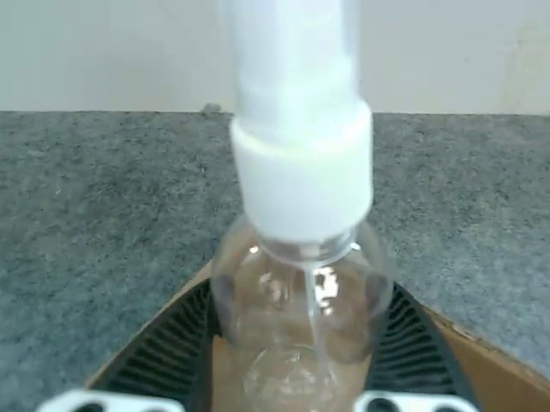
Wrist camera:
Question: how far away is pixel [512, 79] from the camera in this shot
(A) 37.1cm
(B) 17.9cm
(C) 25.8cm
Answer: (C) 25.8cm

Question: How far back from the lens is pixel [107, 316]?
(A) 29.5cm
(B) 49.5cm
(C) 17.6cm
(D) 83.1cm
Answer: (C) 17.6cm

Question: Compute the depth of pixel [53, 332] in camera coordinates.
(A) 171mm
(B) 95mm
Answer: (A) 171mm

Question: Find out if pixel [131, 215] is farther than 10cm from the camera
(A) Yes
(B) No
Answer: (A) Yes

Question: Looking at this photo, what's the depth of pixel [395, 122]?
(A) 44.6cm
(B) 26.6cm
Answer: (B) 26.6cm

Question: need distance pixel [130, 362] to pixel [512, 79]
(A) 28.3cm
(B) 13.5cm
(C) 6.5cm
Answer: (A) 28.3cm

